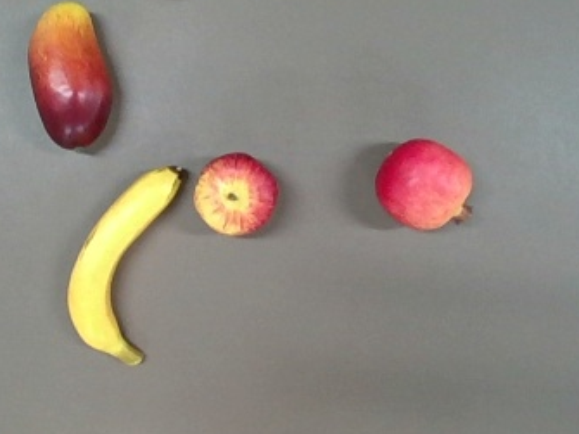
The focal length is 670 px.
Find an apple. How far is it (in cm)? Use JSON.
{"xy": [237, 185], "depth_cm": 56.4}
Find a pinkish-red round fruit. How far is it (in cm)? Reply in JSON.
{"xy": [426, 184], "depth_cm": 55.0}
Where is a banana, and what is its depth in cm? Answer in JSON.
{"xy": [152, 192], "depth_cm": 59.5}
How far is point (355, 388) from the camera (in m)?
0.66
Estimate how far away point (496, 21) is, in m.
0.59
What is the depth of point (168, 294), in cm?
64.8
